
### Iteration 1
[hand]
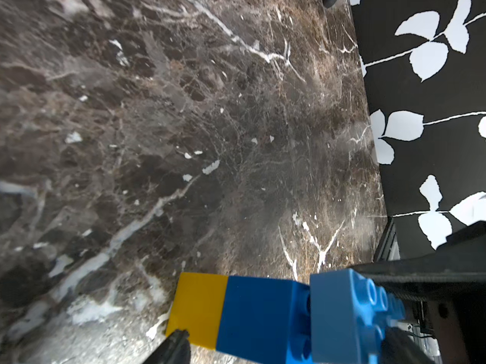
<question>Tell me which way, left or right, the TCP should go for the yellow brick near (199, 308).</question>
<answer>left</answer>

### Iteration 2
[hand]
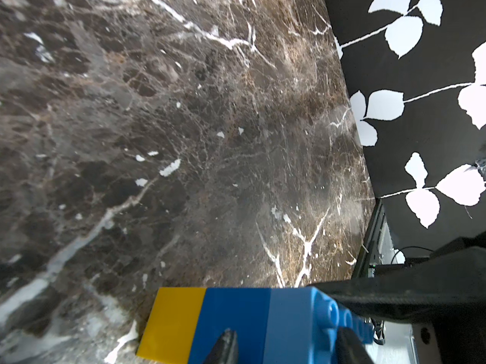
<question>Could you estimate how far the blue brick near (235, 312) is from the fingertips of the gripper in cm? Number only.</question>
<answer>2.3</answer>
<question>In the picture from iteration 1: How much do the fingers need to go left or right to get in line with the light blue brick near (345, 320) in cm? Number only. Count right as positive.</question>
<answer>2.4</answer>
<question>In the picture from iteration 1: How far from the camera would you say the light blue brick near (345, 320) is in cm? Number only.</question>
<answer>9.7</answer>
